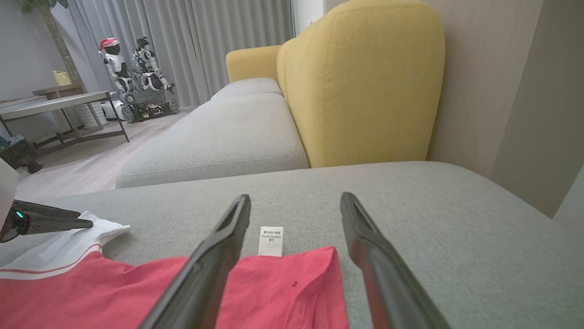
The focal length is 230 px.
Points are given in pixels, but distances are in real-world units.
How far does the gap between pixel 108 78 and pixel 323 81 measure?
4082mm

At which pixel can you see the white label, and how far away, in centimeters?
[270, 240], 24.6 centimeters

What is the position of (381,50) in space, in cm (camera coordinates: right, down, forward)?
(18.5, -27.6, 46.1)

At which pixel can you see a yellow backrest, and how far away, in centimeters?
(364,82), 48.7 centimeters

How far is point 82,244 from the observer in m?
0.27

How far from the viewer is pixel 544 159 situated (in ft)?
1.45

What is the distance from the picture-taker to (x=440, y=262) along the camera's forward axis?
0.23 metres

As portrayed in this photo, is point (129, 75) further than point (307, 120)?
Yes

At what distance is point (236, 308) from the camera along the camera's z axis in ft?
0.63

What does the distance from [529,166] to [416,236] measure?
40.3 centimetres

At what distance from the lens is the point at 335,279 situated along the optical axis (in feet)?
0.70

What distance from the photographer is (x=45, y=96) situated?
2187 millimetres

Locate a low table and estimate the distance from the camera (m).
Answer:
[59,103], 1.647 m

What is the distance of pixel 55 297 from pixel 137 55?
144.74 inches

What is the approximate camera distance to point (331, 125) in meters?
0.54

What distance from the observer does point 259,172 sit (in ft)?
2.03

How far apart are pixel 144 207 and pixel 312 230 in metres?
0.28

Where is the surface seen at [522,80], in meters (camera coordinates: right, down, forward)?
(0.392, -0.175, 0.362)

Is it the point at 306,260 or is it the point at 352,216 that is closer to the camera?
the point at 352,216

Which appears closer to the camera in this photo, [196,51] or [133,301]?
[133,301]
